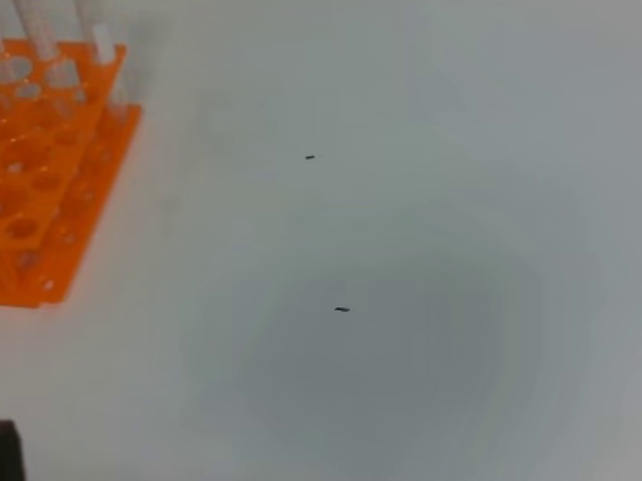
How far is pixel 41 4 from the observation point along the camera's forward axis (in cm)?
51.1

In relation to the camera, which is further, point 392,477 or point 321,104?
point 321,104

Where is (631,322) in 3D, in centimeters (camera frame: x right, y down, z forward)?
(16.4, 4.3, 46.0)

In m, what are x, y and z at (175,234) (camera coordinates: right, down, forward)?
(-0.086, -0.004, 0.513)

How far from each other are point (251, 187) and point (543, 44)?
0.242m

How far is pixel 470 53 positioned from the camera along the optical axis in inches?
24.34

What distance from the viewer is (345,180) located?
0.538 meters

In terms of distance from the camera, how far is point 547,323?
0.461m

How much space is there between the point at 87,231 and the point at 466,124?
24.9 cm

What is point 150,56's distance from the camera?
0.629m

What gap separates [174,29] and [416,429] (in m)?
0.372

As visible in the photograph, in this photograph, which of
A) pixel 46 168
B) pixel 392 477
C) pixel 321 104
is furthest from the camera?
pixel 321 104

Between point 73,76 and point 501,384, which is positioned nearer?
point 501,384

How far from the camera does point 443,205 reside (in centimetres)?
52.1

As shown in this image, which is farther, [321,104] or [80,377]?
[321,104]

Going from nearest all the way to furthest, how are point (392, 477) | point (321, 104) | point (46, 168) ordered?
point (392, 477) < point (46, 168) < point (321, 104)

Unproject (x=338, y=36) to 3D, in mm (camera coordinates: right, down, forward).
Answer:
(13, -149, 638)

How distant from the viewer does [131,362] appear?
0.454 metres

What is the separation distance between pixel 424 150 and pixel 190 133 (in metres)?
0.154

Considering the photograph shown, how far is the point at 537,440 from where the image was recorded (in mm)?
415

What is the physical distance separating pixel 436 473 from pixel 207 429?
0.113m

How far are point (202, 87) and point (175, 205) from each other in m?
0.113

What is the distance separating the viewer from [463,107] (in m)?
0.580
